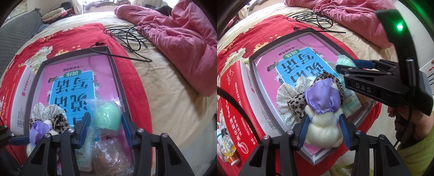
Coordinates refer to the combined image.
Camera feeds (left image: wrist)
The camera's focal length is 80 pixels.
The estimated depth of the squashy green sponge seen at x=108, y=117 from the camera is 4.3 in.
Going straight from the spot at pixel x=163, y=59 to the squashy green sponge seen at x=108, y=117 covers 11.9 in.
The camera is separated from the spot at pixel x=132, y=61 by 9.1 in.
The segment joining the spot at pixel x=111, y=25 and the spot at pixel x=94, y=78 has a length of 19.8 in.
